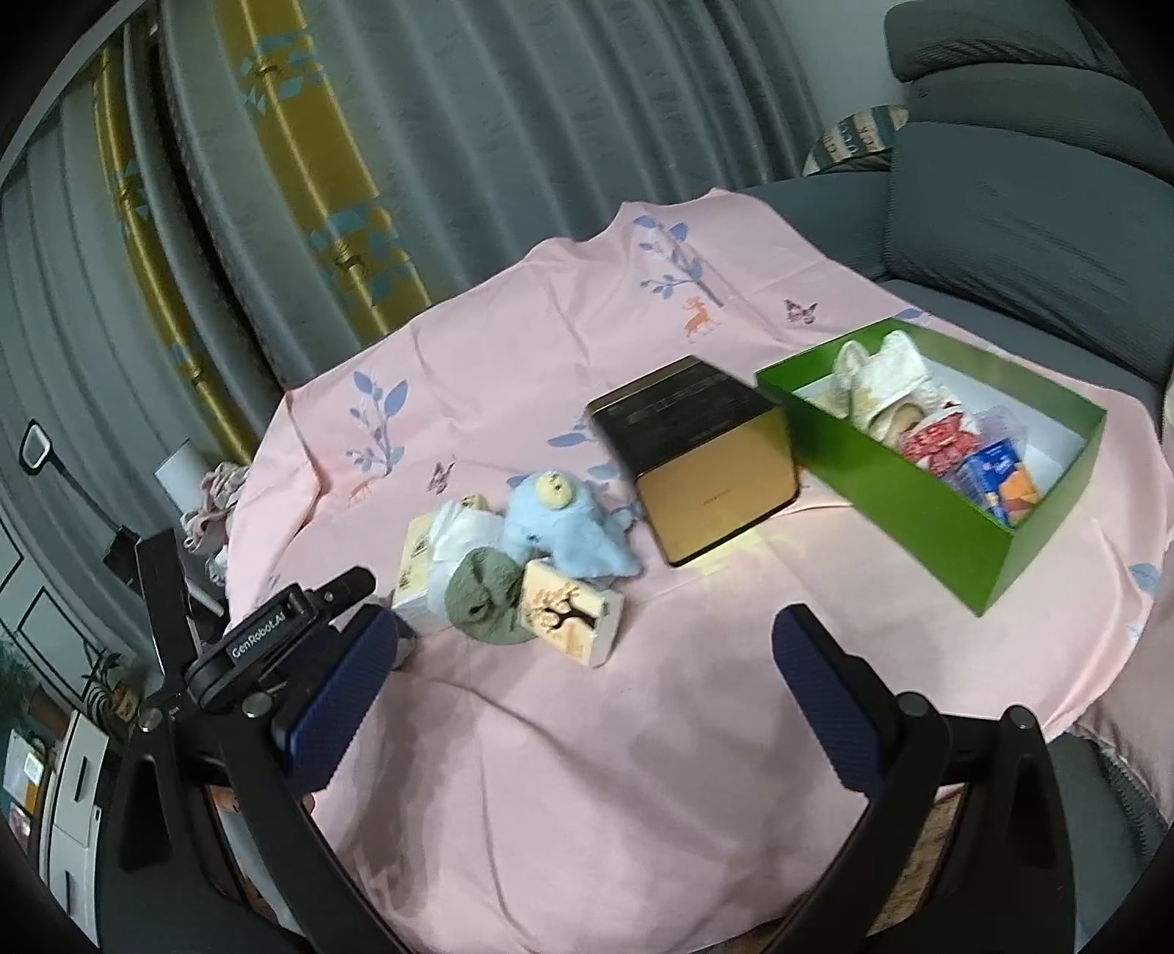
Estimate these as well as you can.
1. Where in the image can you see an open green box? Write "n/a" for anything that's not in the picture.
(918, 500)
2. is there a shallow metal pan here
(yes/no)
No
